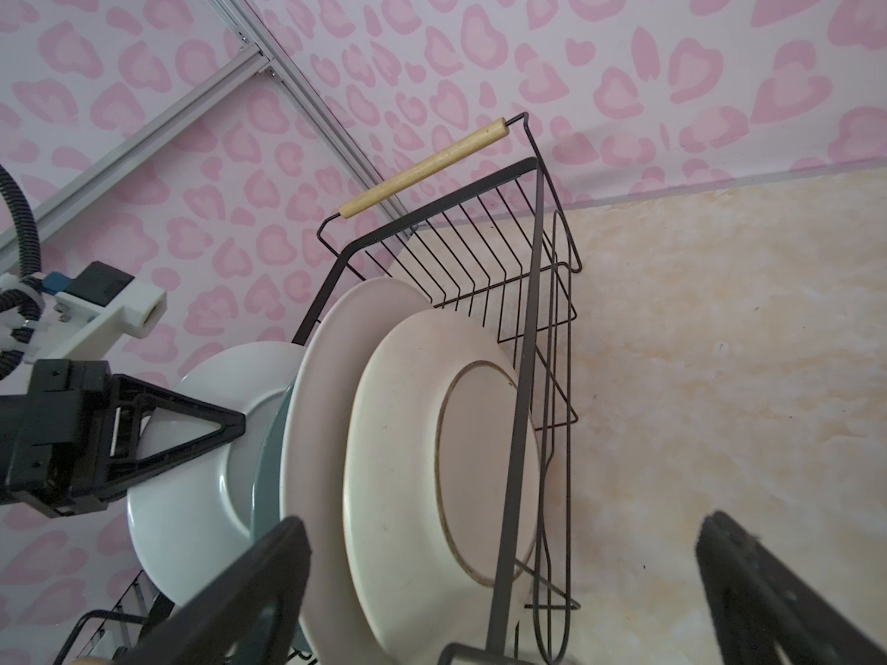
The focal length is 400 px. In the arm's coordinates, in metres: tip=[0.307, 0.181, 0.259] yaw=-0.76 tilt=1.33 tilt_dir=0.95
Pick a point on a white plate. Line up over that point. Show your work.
White plate: at (188, 507)
Where the gripper would land: below the image
Gap right in the image ≈ -0.272 m
Gap up in the image ≈ 0.083 m
Image right, in the arm's axes = (cos(yaw), sin(yaw)) = (cos(-0.76), sin(-0.76)) = (0.725, -0.689)
Image up, in the arm's axes = (-sin(yaw), cos(yaw)) = (0.689, 0.725)
Move = gap right × image right + gap up × image up = -0.272 × (0.725, -0.689) + 0.083 × (0.689, 0.725) = (-0.140, 0.248) m
Goal = tip + move = (0.307, 0.181) + (-0.140, 0.248) = (0.167, 0.429) m
Length of the move = √((-0.140)² + 0.248²) = 0.285 m
Lined up before the move (within 0.02 m)? 0.285 ≥ 0.02, so no
